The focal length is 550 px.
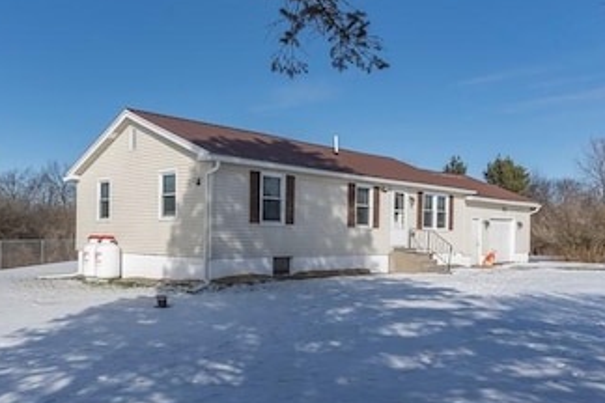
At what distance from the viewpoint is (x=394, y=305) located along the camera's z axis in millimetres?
10555

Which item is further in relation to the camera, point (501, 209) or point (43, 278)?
point (501, 209)

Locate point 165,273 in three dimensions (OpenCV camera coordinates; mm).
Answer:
(-3797, 2004, 14728)

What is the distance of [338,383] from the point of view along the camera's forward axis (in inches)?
204

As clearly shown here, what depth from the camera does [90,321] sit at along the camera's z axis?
27.8ft

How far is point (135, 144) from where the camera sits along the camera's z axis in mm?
15871

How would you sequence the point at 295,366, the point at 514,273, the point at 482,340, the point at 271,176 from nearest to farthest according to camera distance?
the point at 295,366 → the point at 482,340 → the point at 271,176 → the point at 514,273

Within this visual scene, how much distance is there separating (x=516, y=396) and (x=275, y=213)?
11123 mm

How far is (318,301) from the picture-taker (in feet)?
36.5

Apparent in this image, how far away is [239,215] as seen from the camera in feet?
47.7

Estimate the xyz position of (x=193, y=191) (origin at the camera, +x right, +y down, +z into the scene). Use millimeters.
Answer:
(-2876, -231, 14173)

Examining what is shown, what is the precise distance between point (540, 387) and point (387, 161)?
1914 cm

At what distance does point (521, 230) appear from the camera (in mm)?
27544

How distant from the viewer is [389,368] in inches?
226

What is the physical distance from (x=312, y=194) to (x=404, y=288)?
4.39 metres

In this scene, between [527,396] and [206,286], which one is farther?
[206,286]

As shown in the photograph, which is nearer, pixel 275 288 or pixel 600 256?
pixel 275 288

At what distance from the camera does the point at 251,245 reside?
1477 centimetres

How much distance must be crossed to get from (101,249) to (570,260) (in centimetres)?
2235

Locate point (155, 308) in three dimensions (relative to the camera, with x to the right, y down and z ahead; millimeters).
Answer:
(-2779, 2042, 10040)

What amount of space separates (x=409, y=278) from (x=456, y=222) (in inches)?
288

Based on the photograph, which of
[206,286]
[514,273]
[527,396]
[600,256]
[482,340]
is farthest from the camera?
[600,256]

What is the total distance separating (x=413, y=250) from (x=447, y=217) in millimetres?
3343
